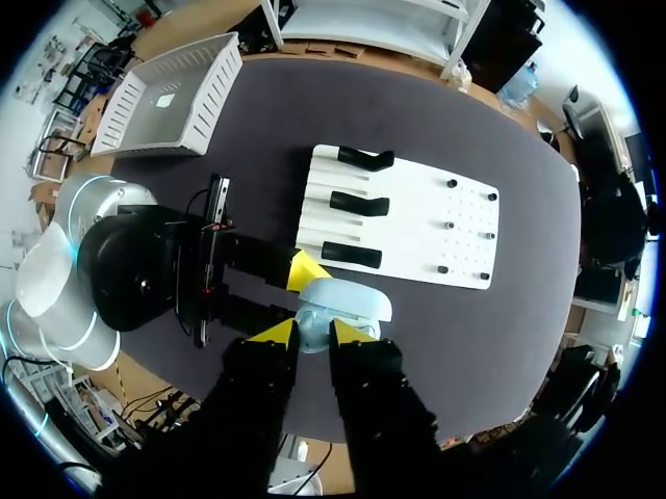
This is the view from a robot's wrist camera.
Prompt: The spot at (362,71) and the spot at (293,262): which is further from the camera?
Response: The spot at (362,71).

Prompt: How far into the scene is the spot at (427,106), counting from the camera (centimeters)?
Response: 27.7 cm.

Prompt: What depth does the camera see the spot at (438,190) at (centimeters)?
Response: 26.7 cm.

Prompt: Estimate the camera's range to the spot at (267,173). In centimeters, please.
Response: 29.3 cm.

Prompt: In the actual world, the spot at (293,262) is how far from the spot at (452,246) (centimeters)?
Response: 24.3 cm.

